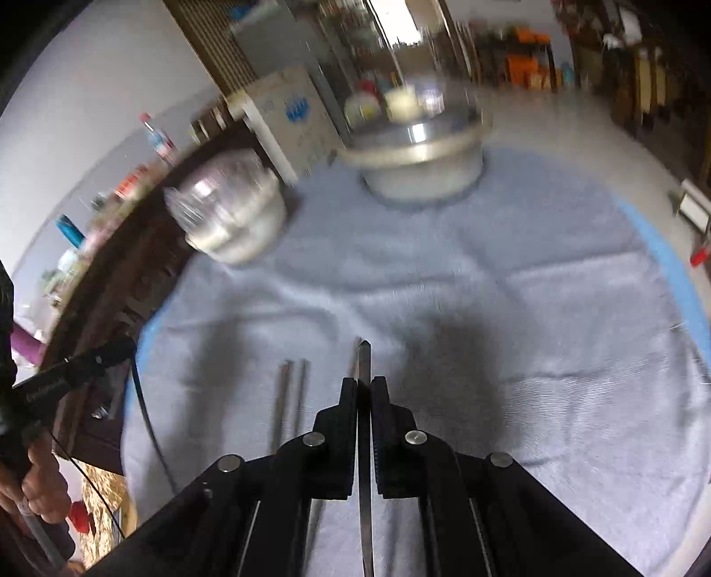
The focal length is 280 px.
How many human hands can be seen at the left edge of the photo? One hand
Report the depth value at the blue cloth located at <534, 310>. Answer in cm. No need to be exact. The camera is 21 centimetres from the blue cloth located at <534, 310>.
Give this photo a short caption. Black gripper above a cloth-covered table
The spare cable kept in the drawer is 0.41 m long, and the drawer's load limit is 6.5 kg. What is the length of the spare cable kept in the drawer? The spare cable is 0.41 m long.
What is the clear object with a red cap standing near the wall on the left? It is a plastic bottle.
